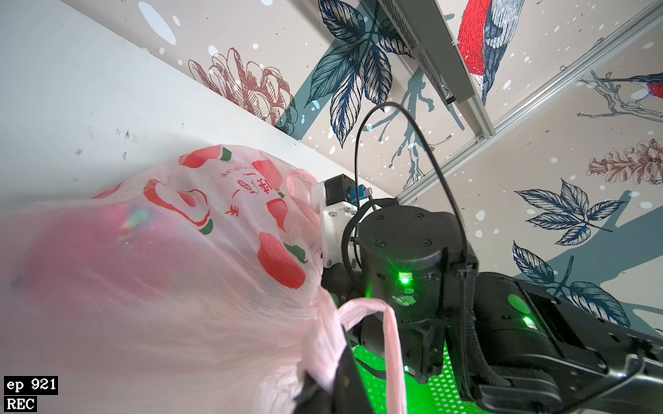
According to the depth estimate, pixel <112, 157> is 28.4 cm from the camera.
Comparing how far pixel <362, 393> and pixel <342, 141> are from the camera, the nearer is pixel <362, 393>.
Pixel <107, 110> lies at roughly 31.3 cm from the camera.
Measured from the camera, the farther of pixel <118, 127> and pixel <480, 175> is pixel <480, 175>.
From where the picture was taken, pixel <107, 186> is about 26.1 cm away.
